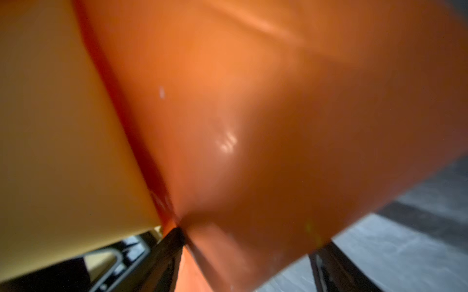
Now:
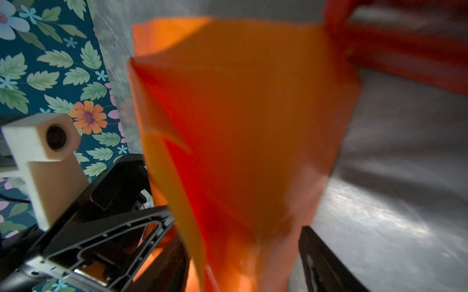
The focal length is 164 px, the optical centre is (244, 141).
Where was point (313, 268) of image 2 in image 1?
on the gripper
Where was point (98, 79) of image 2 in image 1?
out of view
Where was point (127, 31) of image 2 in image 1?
out of view
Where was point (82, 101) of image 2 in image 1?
out of view
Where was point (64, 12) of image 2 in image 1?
out of view
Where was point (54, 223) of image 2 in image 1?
out of view
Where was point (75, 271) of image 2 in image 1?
out of view
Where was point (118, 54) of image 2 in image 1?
out of view
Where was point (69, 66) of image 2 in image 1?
out of view
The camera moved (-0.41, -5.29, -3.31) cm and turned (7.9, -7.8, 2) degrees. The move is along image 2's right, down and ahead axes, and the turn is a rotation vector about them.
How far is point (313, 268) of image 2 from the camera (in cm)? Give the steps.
In image 1: it moves with the camera, so can't triangulate
Depth by eye ≈ 8.6 cm
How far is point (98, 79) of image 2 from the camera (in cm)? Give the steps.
In image 1: out of view, so can't triangulate
Depth by eye ≈ 56.5 cm
